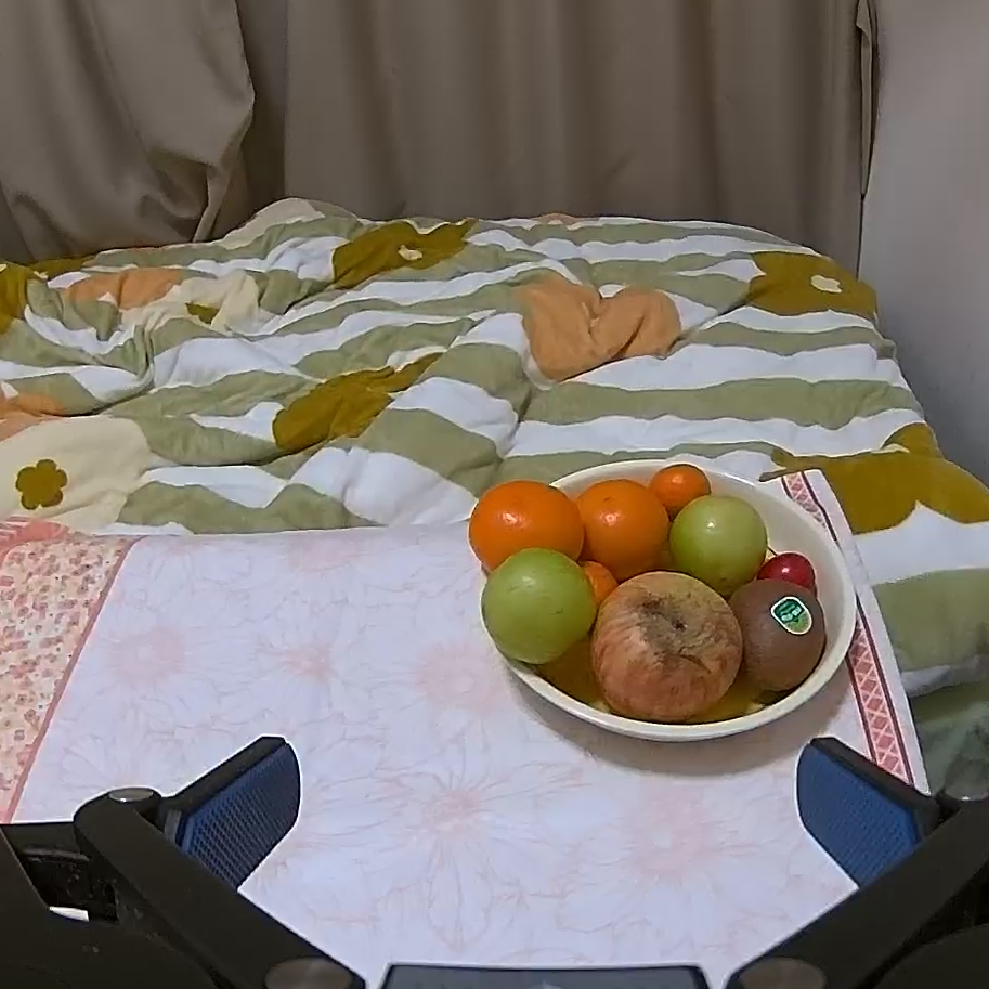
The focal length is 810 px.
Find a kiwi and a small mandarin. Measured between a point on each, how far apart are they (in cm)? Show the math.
Kiwi: pixel (778, 634), depth ≈ 38.4 cm
Small mandarin: pixel (680, 488), depth ≈ 46.7 cm
Difference across the image ≈ 8.6 cm
Depth difference = 46.7 - 38.4 = 8.3 cm
Distance = √(difference across the image² + depth difference²) = √(8.6² + 8.3²) = 12.0 cm
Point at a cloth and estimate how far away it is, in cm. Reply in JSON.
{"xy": [315, 691], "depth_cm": 42.3}
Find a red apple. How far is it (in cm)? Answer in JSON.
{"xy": [667, 645], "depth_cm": 35.5}
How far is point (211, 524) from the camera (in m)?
0.795
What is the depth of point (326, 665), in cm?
43.6
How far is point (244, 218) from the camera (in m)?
1.409
